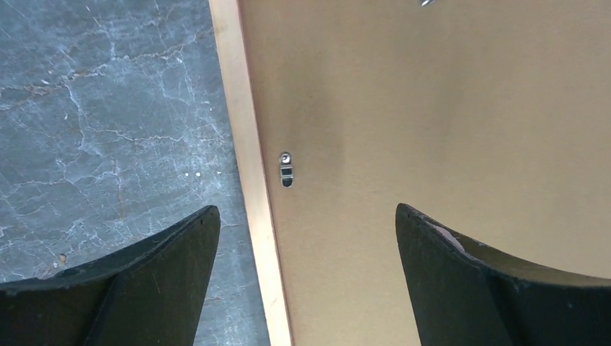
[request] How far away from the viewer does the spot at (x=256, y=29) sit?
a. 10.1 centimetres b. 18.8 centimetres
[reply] b. 18.8 centimetres
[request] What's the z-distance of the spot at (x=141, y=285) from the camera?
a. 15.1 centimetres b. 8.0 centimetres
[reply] b. 8.0 centimetres
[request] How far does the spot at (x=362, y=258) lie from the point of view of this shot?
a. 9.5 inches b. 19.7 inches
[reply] a. 9.5 inches
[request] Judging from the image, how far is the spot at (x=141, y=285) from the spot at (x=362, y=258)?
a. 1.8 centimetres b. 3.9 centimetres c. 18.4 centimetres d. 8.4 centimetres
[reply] c. 18.4 centimetres
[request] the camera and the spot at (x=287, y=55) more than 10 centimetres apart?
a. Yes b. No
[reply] a. Yes
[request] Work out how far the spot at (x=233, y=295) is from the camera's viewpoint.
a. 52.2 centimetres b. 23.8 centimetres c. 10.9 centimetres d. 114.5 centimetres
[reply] b. 23.8 centimetres
